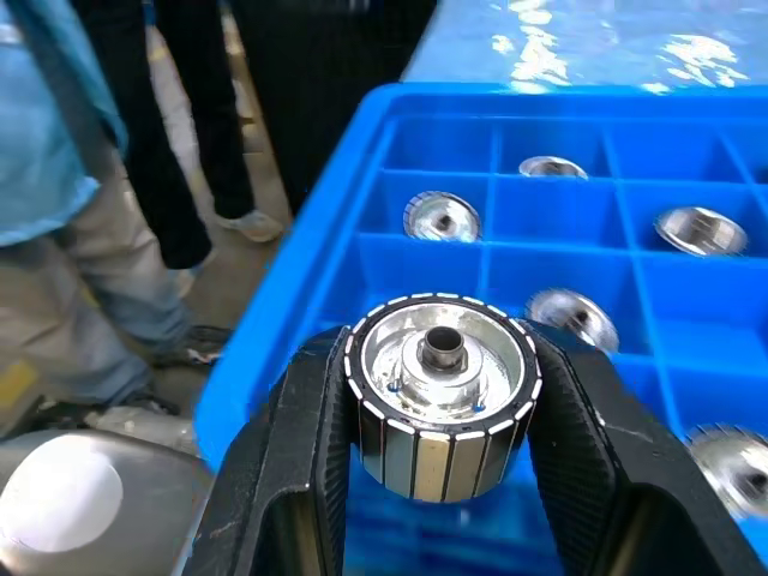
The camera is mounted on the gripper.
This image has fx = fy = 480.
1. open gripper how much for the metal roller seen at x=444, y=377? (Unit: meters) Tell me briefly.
To grasp the metal roller seen at x=444, y=377, the gripper must open about 0.030 m.
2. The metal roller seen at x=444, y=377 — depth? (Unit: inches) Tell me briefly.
The metal roller seen at x=444, y=377 lies at roughly 3.2 in from the camera.
